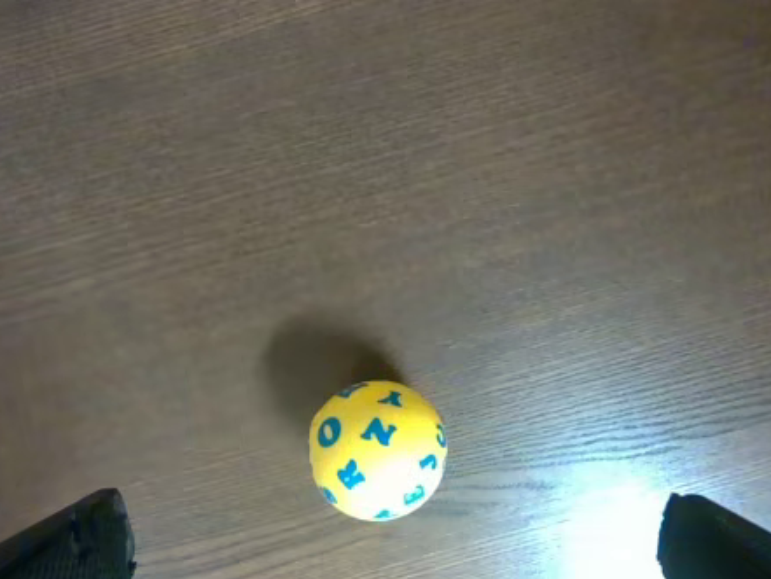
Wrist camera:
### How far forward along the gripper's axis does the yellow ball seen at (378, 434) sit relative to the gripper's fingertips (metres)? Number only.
0.131

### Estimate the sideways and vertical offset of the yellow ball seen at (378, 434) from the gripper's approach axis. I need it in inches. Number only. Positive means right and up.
[-0.4, -3.1]

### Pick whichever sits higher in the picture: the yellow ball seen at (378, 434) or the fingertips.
the yellow ball seen at (378, 434)

